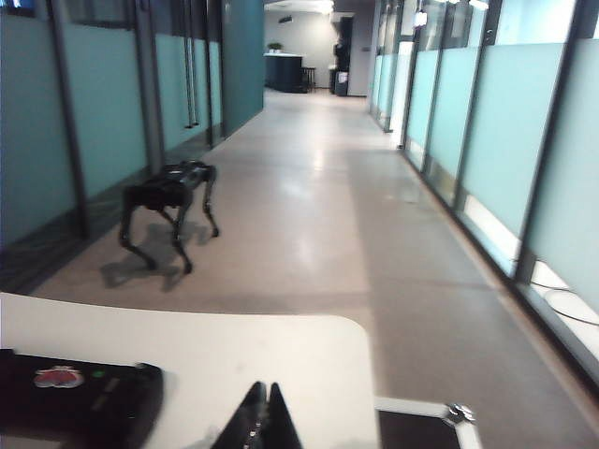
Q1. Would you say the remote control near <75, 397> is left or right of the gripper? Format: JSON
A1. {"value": "left"}

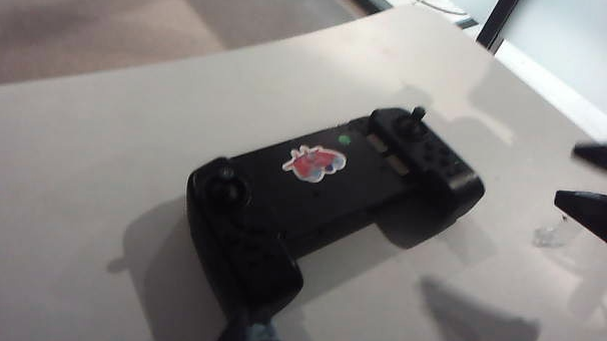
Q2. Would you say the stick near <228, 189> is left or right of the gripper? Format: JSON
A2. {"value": "left"}

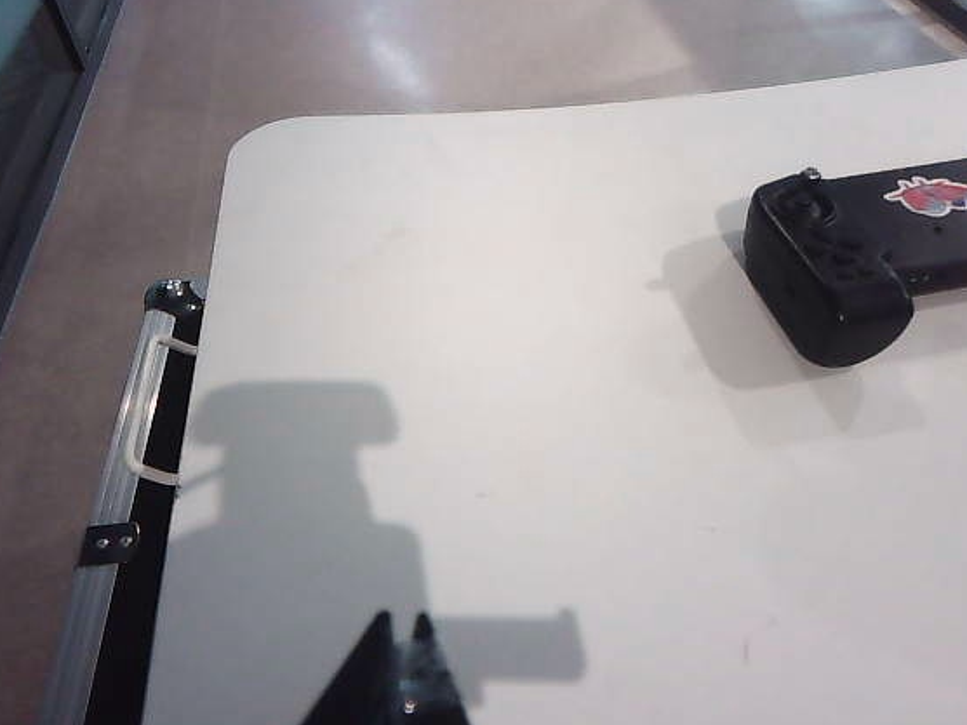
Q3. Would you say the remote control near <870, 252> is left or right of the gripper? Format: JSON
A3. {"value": "right"}

